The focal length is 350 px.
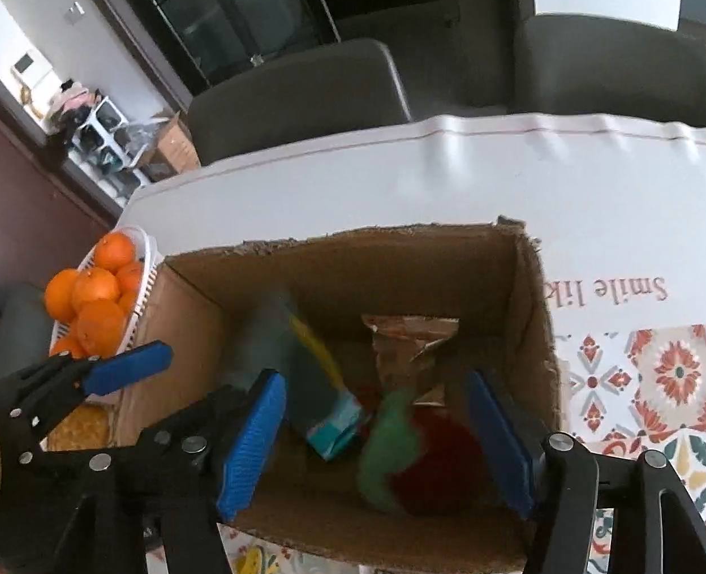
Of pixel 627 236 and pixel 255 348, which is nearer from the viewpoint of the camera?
pixel 255 348

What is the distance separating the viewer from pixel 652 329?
0.22 m

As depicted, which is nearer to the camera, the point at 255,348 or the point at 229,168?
the point at 255,348

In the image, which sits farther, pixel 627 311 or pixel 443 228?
pixel 627 311

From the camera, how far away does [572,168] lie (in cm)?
31.9

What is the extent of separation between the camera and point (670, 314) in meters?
0.22

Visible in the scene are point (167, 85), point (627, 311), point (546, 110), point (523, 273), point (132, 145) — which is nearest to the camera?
point (523, 273)

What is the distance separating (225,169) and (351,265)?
1.434 ft

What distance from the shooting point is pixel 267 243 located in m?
0.19

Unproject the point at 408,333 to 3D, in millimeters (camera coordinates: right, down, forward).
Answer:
(39, 32, 241)

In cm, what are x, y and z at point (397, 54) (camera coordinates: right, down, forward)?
(25.8, -144.6, 181.2)

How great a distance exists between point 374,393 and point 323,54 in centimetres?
43.0

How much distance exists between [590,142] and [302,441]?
450 mm

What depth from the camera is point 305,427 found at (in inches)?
9.60

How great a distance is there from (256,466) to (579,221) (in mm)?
344

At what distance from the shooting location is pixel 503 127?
1.237ft

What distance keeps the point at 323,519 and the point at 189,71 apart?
1746mm

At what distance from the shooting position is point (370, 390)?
0.27 meters

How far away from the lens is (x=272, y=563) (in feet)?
0.78

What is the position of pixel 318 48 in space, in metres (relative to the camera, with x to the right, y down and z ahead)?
(-0.054, -0.335, 0.409)

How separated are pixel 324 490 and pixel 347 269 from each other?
0.18 m

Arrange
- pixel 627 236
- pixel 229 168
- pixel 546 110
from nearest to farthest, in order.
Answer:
pixel 627 236 < pixel 546 110 < pixel 229 168

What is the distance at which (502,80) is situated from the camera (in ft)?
4.10
